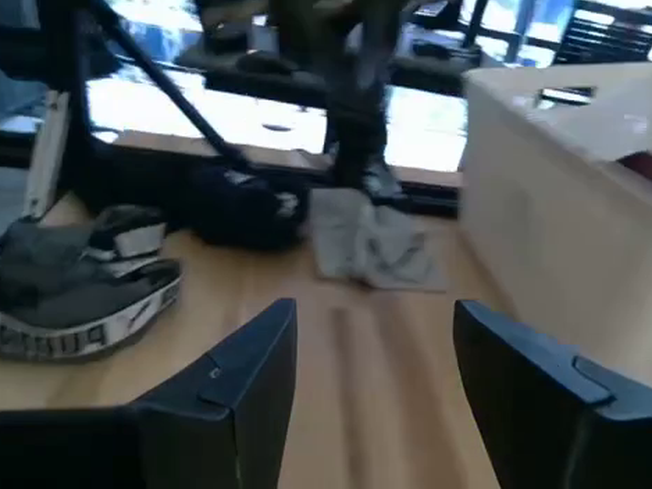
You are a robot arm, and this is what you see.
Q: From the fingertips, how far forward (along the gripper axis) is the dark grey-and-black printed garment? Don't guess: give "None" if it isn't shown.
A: 202 mm
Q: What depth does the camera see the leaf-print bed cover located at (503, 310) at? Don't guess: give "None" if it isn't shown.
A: None
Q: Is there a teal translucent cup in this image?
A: No
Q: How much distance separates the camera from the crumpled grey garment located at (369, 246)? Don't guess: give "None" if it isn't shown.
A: 531 mm
